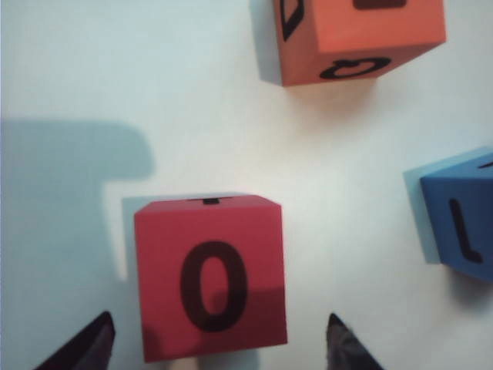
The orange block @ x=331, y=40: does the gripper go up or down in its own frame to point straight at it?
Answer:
Go up.
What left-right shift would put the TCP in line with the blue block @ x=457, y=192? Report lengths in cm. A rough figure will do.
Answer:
I'd say 10 cm to the right.
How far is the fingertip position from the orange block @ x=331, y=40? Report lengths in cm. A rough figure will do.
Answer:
roughly 10 cm
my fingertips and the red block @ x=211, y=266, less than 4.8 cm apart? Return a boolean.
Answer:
True
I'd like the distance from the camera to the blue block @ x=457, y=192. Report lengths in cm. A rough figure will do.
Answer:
That's 16 cm.
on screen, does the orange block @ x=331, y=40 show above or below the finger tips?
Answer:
The orange block @ x=331, y=40 appears above the finger tips in the shot.
